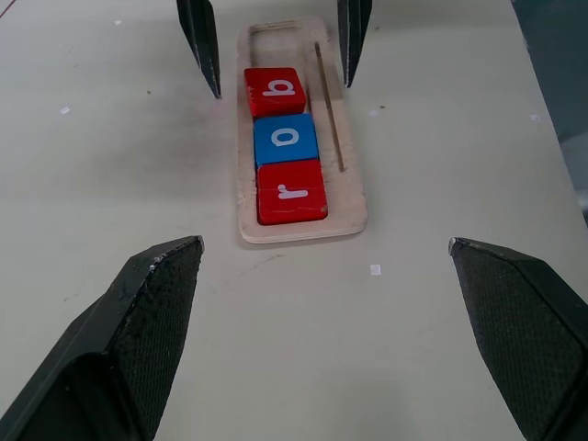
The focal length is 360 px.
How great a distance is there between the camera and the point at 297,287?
15.3 cm

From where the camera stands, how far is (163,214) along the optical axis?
172 millimetres

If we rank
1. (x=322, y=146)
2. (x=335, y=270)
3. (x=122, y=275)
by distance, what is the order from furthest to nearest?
1. (x=322, y=146)
2. (x=335, y=270)
3. (x=122, y=275)

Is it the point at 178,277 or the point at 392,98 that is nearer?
the point at 178,277

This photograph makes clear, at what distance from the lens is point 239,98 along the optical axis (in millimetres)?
205

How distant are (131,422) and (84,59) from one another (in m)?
0.252

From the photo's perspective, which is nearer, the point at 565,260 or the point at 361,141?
the point at 565,260

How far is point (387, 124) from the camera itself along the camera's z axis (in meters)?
0.196

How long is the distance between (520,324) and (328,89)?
0.166 metres

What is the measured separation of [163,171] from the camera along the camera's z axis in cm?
18.6

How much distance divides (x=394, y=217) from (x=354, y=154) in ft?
0.125

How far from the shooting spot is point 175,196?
0.584 ft

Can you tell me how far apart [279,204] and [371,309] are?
2.36 inches

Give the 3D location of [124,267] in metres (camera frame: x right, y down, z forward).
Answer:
(-0.035, 0.009, 0.073)

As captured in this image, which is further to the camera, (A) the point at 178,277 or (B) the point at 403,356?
(B) the point at 403,356

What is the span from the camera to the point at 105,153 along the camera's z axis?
0.642 feet

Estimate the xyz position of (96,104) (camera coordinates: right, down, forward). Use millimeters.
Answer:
(-120, -72, 215)

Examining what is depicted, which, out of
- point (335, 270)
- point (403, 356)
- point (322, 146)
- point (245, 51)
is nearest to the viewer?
point (403, 356)

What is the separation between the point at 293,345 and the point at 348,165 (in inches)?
3.49

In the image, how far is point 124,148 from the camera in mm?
197

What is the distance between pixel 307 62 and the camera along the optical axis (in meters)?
0.217

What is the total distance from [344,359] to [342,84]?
0.504ft

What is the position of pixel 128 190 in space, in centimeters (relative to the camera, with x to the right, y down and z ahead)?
(-8.4, -1.6, 18.1)
